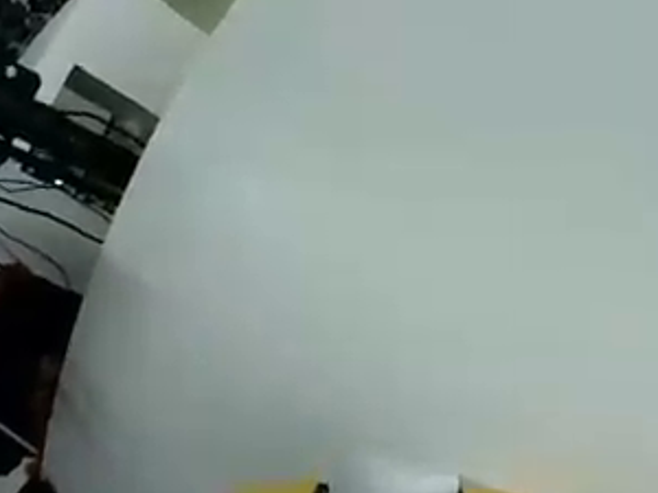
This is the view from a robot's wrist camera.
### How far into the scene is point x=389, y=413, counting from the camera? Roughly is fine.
15 cm

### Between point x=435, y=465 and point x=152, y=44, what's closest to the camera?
point x=435, y=465

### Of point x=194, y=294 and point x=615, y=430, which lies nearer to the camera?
point x=615, y=430

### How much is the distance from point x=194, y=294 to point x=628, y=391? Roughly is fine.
20 cm

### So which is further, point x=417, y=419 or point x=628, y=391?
point x=417, y=419

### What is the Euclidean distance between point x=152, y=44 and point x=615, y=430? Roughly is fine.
176 cm

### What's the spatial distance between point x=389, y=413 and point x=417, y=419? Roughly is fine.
1 cm

